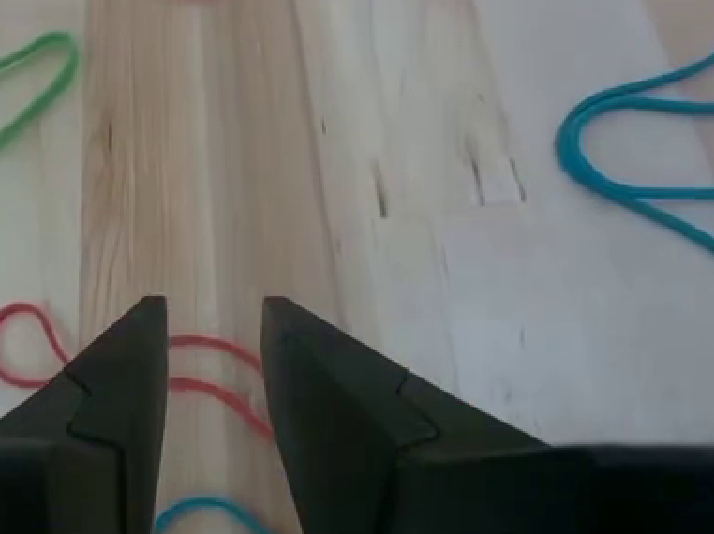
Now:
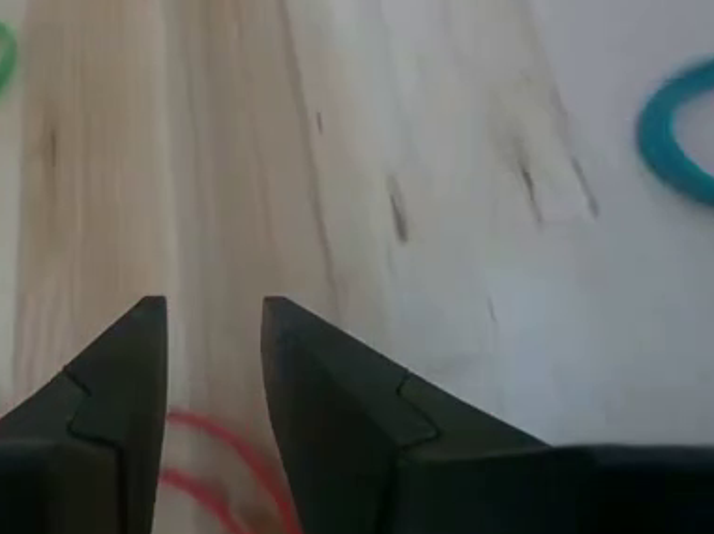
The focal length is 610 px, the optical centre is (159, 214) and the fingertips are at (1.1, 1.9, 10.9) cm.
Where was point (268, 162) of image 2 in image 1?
[283, 154]
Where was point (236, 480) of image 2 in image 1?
[255, 387]
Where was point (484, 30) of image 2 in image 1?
[450, 56]
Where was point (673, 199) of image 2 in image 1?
[581, 193]
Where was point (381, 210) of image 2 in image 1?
[368, 192]
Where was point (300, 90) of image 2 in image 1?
[308, 97]
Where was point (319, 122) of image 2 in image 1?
[323, 125]
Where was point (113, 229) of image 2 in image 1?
[159, 203]
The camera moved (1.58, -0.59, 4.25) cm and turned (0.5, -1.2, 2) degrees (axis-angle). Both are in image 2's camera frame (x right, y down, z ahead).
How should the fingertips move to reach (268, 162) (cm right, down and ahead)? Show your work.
Same point in image 1: (283, 154)
Lens distortion: small
With the camera's turn undone = (283, 154) rotated by (-0.5, 1.2, -2) degrees = (294, 155)
Parallax in x = 294 - 268 = 26 px
Pixels from centre = 294 - 159 = 135 px
Depth = (focal length * move right - pixels from centre * move ahead) / parallax = (610 * 1.58 - 135 * 4.25) / 26 = (963.8 - 573.75) / 26 = 390.05 / 26 = 15.0 cm
Right of the camera = (x - centre x) * depth / focal length = (268 - 159) * 15.0 / 610 = 2.7 cm
Down from the camera = (y - centre y) * depth / focal length = (162 - 214) * 15.0 / 610 = -1.3 cm
From the fingertips = (right, down, depth) - fingertips = (2.7, -1.3, 15.0) - (1.1, 1.9, 10.9) = (1.6, -3.2, 4.1) cm
Between the fingers? no
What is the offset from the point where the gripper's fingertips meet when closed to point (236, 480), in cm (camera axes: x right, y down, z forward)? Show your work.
Same point in image 1: (255, 387)
Lens distortion: small
With the camera's turn undone = (255, 387) rotated by (-0.5, 1.2, -2) degrees = (275, 390)
Parallax in y = 390 - 480 = -90 px
Pixels from centre = 390 - 214 = 176 px
Depth = (focal length * move down - pixels from centre * move ahead) / parallax = (610 * (-0.59) - 176 * 4.25) / (-90) = (-359.9 - 748) / (-90) = -1107.9 / (-90) = 12.3 cm
Right of the camera = (x - centre x) * depth / focal length = (236 - 159) * 12.3 / 610 = 1.6 cm
Down from the camera = (y - centre y) * depth / focal length = (480 - 214) * 12.3 / 610 = 5.4 cm
From the fingertips = (right, down, depth) - fingertips = (1.6, 5.4, 12.3) - (1.1, 1.9, 10.9) = (0.5, 3.5, 1.4) cm
Between the fingers? no
